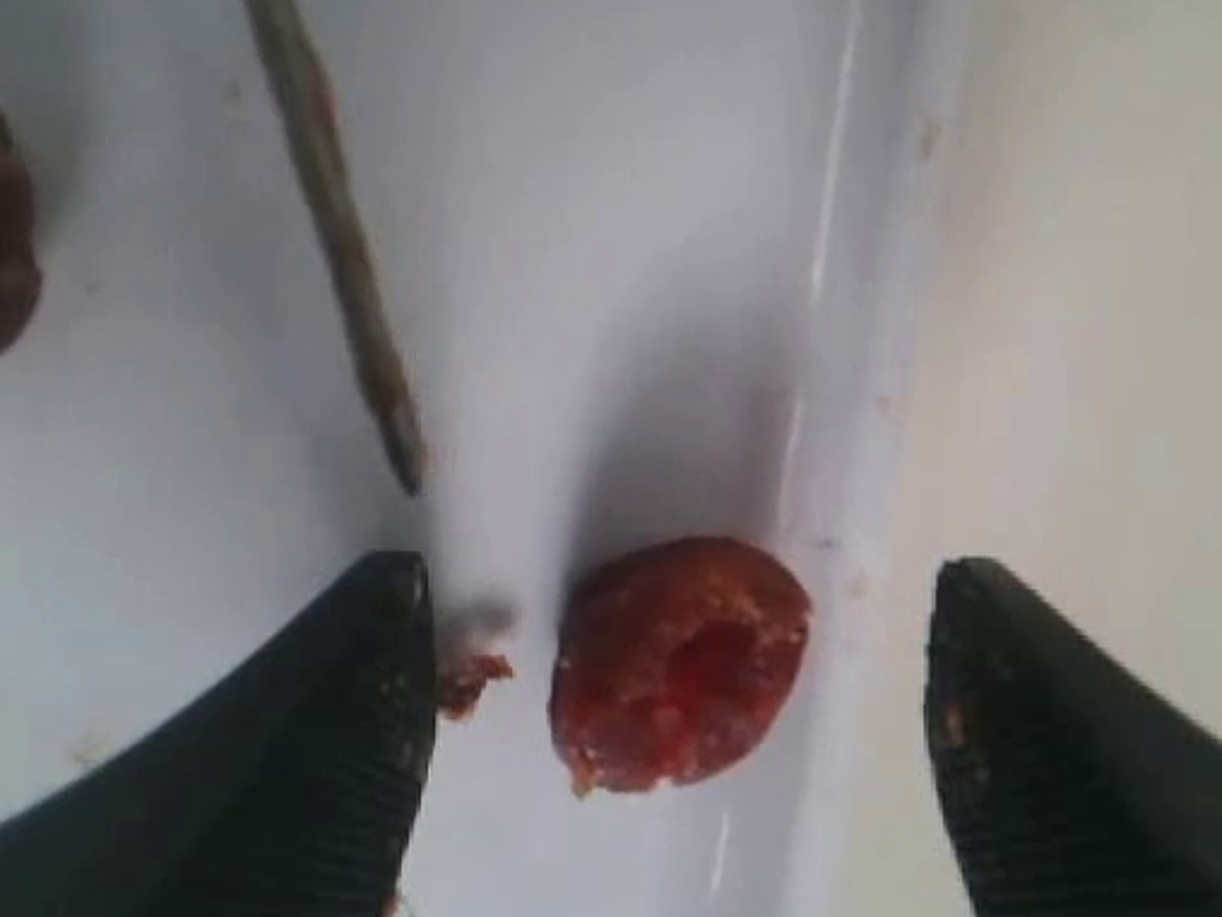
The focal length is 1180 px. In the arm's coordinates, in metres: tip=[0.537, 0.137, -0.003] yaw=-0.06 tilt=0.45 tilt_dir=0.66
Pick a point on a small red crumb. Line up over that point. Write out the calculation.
Small red crumb: pixel (472, 679)
Where the gripper would land: (679, 631)
Gap right in the image ≈ -0.020 m
Gap up in the image ≈ -0.008 m
Image right, in the arm's axes = (cos(yaw), sin(yaw)) = (cos(-0.06), sin(-0.06)) = (0.998, -0.060)
Image up, in the arm's axes = (-sin(yaw), cos(yaw)) = (0.060, 0.998)
Move = gap right × image right + gap up × image up = -0.020 × (0.998, -0.060) + (-0.008) × (0.060, 0.998) = (-0.020, -0.007) m
New position = tip + move = (0.537, 0.137) + (-0.020, -0.007) = (0.517, 0.130) m
Length of the move = √((-0.020)² + (-0.007)²) = 0.021 m
Lined up already (within 0.02 m)? 0.021 ≥ 0.02, so no
